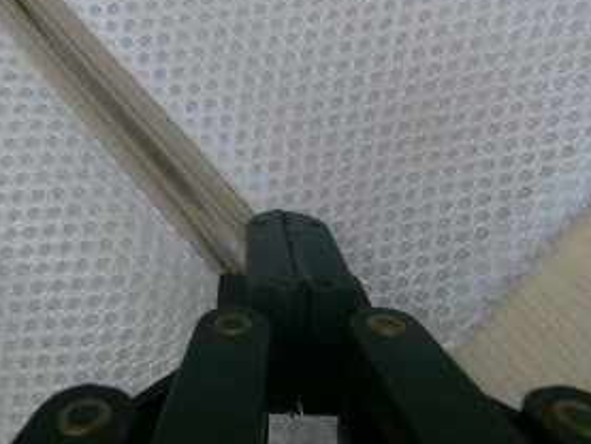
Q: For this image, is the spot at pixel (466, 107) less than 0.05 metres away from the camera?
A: No
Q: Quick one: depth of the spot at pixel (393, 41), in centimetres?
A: Approx. 11.6 centimetres
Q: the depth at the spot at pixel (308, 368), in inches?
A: Approx. 3.0 inches
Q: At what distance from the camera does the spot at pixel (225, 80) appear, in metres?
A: Approx. 0.114 metres
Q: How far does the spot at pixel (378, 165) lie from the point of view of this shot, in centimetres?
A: Approx. 11.5 centimetres
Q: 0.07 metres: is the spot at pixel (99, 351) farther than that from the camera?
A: Yes
